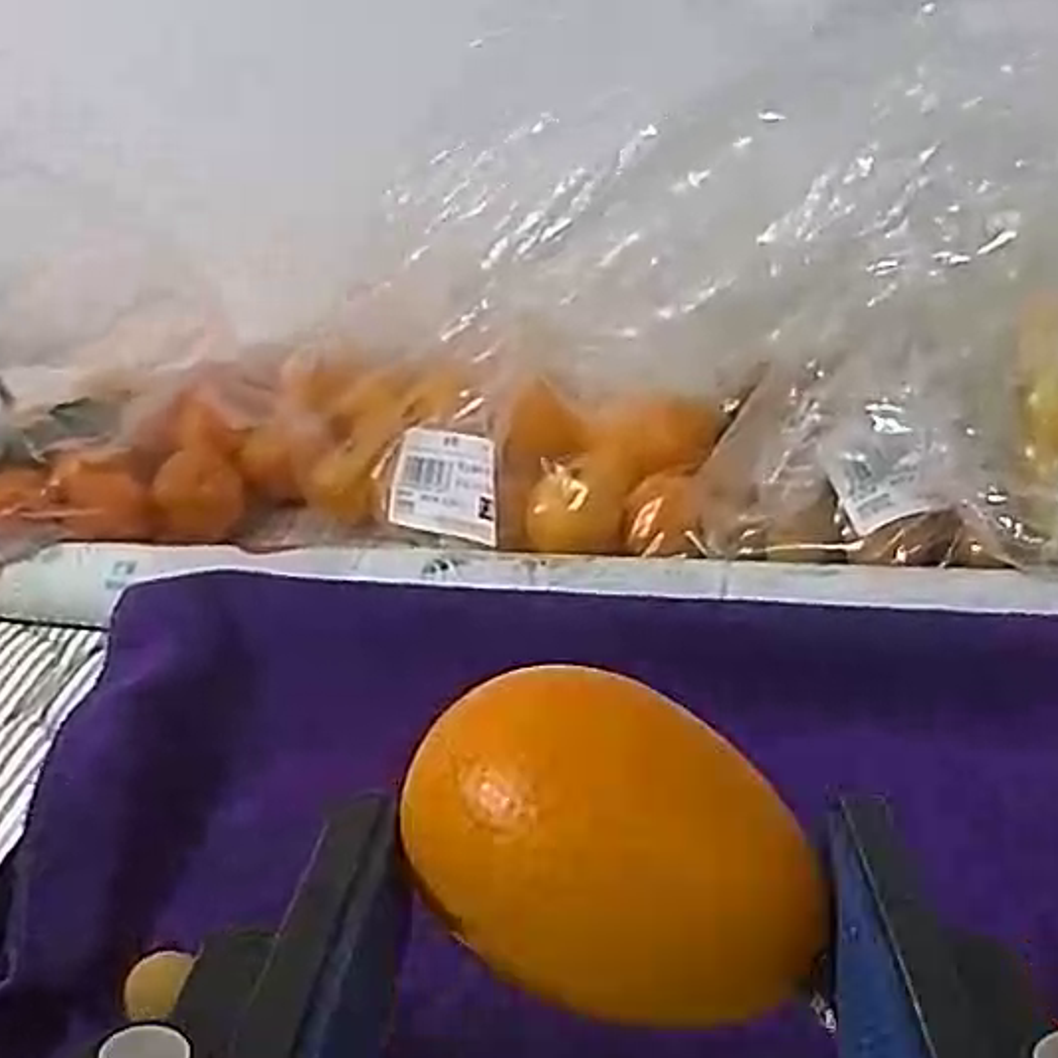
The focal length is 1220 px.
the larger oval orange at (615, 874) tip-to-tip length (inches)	1.7
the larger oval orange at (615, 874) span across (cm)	3.0
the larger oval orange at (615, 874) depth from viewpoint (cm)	10.2
